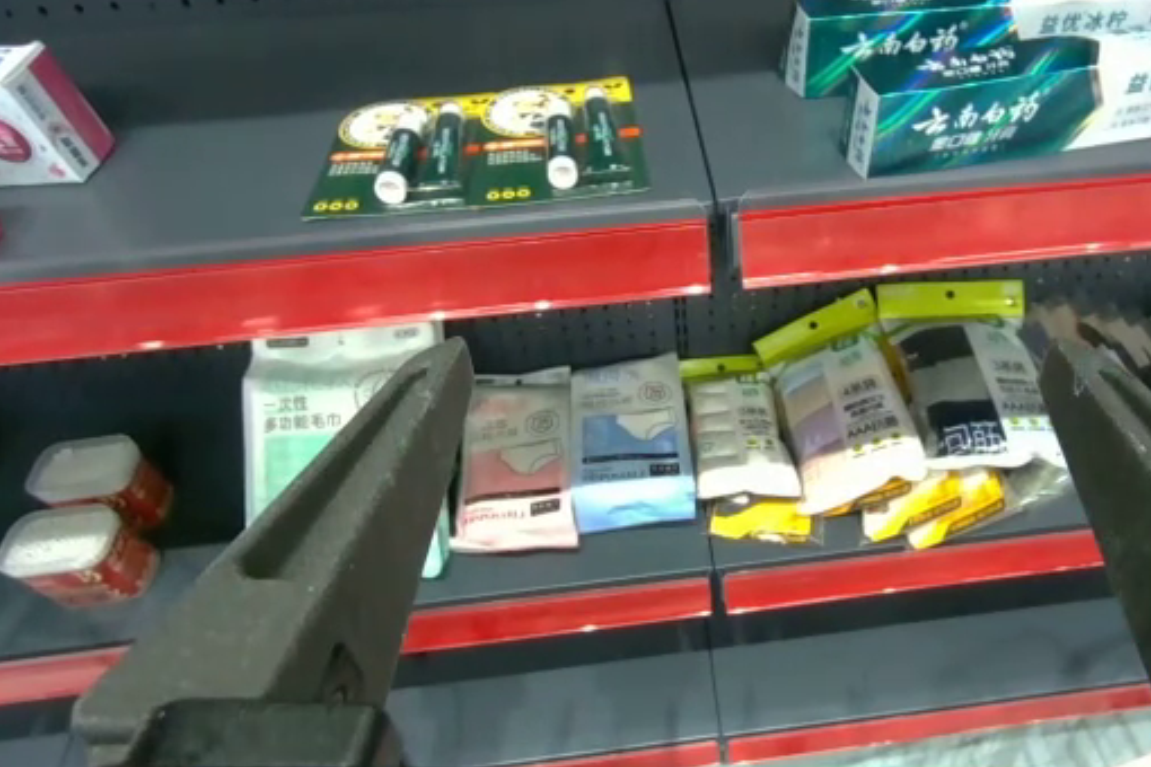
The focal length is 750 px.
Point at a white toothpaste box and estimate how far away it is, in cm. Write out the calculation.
Pixel: (44, 134)
Edges: (44, 46), (44, 181)
Size in pixels = 181 - 46 = 135 px
Physical size ≈ 7.0 cm
Depth = focal length * physical size / size in pixels = 750 * 7.0 / 135 = 38.9 cm
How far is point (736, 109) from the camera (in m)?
0.450
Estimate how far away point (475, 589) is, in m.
0.696
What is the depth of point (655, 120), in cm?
44.6
